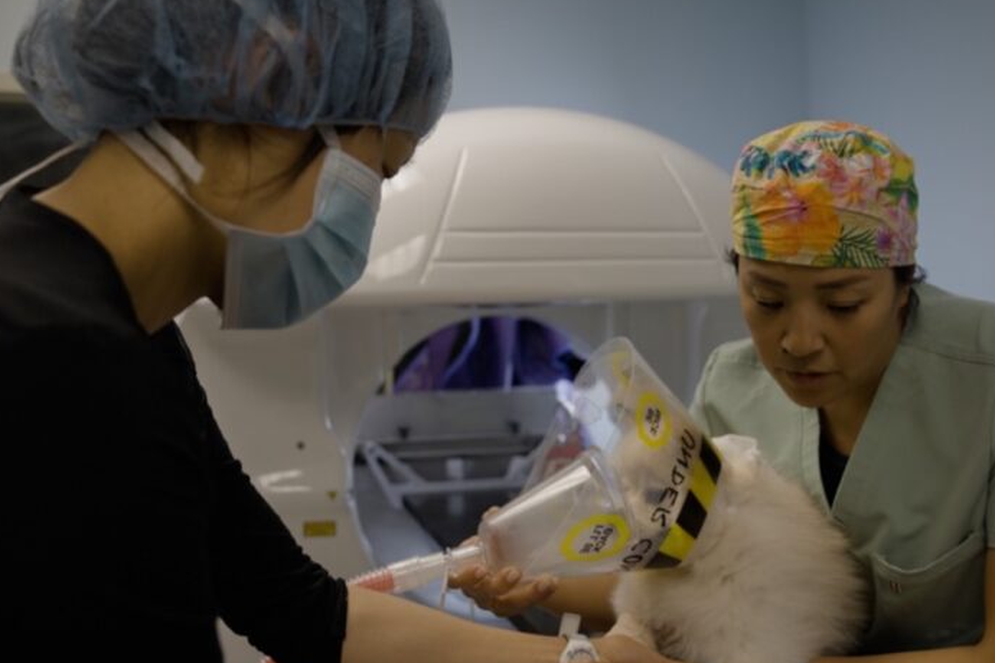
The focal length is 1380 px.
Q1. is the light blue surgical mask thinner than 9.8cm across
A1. nope

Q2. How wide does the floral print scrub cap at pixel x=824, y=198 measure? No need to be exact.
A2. approximately 17cm

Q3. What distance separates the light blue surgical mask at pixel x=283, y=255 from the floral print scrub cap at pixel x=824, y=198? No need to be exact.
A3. approximately 50cm

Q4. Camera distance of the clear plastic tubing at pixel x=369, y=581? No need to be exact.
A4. approximately 142cm

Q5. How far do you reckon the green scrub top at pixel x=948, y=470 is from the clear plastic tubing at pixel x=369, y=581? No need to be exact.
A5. approximately 59cm

